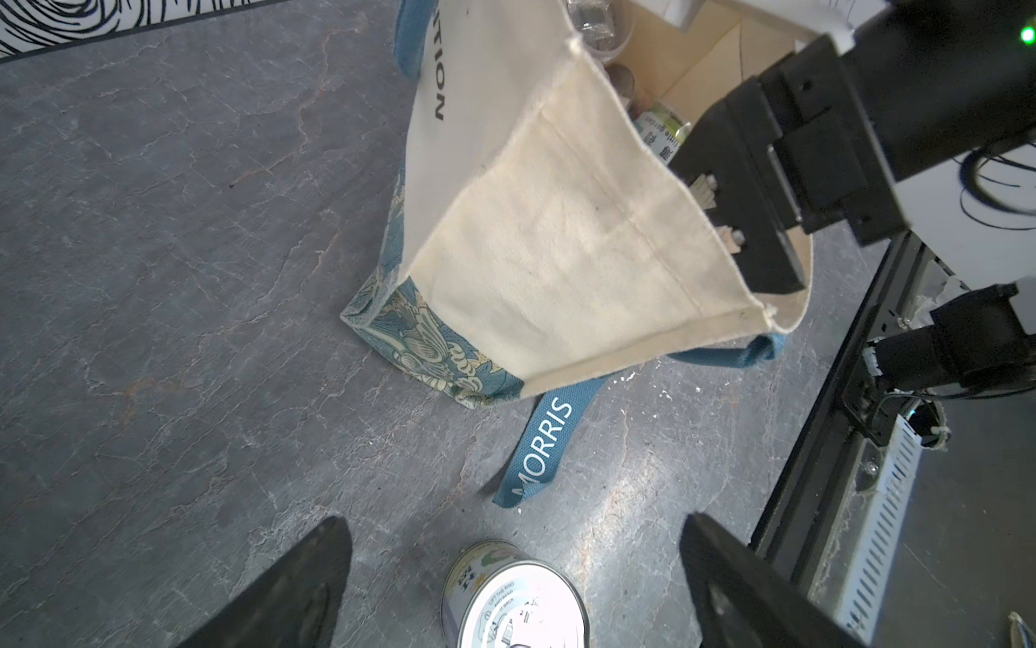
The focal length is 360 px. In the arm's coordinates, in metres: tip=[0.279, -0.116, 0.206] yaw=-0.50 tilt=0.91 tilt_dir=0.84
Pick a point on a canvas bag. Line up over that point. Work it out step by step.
Canvas bag: pixel (556, 268)
Spot straight below the gripper: (440, 510)
Offset right in the picture ≈ 0.023 m
Offset up in the picture ≈ 0.090 m
Picture right, in the arm's axes = (cos(yaw), sin(yaw)) = (cos(-0.50), sin(-0.50)) = (0.878, -0.479)
Picture up, in the arm's axes = (-sin(yaw), cos(yaw)) = (0.479, 0.878)
Move = offset right × picture right + offset up × picture up = 0.023 × (0.878, -0.479) + 0.090 × (0.479, 0.878) = (0.063, 0.068) m
Target = tip + move = (0.279, -0.116) + (0.063, 0.068) = (0.342, -0.048) m
Length of the move = √(0.063² + 0.068²) = 0.093 m
Already lined up (within 0.02 m)? 0.093 ≥ 0.02, so no
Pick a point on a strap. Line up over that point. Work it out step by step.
Strap: pixel (559, 410)
Spot straight below the gripper: (440, 510)
Offset right in the picture ≈ 0.095 m
Offset up in the picture ≈ 0.072 m
Picture right, in the arm's axes = (cos(yaw), sin(yaw)) = (cos(-0.50), sin(-0.50)) = (0.878, -0.479)
Picture up, in the arm's axes = (-sin(yaw), cos(yaw)) = (0.479, 0.878)
Move = offset right × picture right + offset up × picture up = 0.095 × (0.878, -0.479) + 0.072 × (0.479, 0.878) = (0.118, 0.018) m
Target = tip + move = (0.279, -0.116) + (0.118, 0.018) = (0.397, -0.098) m
Length of the move = √(0.118² + 0.018²) = 0.119 m
Already lined up (within 0.02 m)? 0.119 ≥ 0.02, so no
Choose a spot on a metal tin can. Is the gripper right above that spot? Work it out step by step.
Metal tin can: pixel (512, 603)
Spot straight below the gripper: (440, 510)
Offset right in the picture ≈ 0.034 m
Offset up in the picture ≈ -0.042 m
Picture right, in the arm's axes = (cos(yaw), sin(yaw)) = (cos(-0.50), sin(-0.50)) = (0.878, -0.479)
Picture up, in the arm's axes = (-sin(yaw), cos(yaw)) = (0.479, 0.878)
Move = offset right × picture right + offset up × picture up = 0.034 × (0.878, -0.479) + (-0.042) × (0.479, 0.878) = (0.010, -0.053) m
Target = tip + move = (0.279, -0.116) + (0.010, -0.053) = (0.289, -0.169) m
Length of the move = √(0.010² + (-0.053)²) = 0.054 m
Lined up (within 0.02 m)? 0.054 ≥ 0.02, so no
